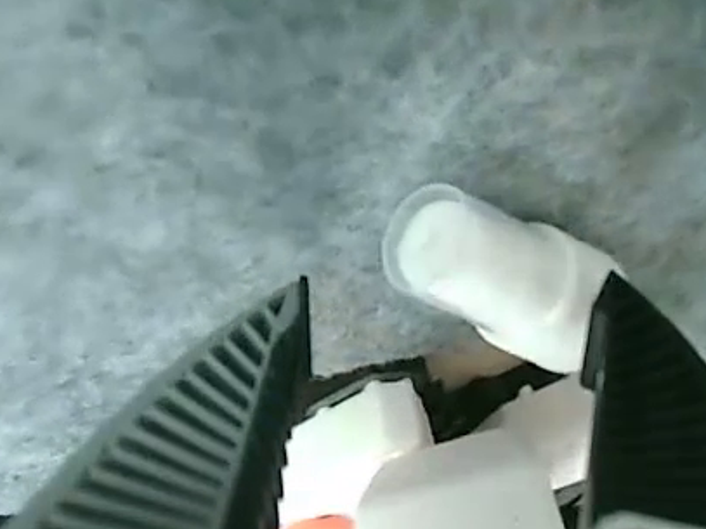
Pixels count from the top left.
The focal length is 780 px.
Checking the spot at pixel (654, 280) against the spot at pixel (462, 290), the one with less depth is the spot at pixel (462, 290).
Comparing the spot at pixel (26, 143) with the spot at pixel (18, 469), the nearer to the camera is the spot at pixel (26, 143).
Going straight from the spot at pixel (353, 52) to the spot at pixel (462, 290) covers 42mm.
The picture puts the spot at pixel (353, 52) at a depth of 90mm.
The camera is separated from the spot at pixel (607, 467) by 88mm.
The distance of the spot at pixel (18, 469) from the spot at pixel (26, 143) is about 121mm.
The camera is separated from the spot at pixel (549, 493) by 164mm.
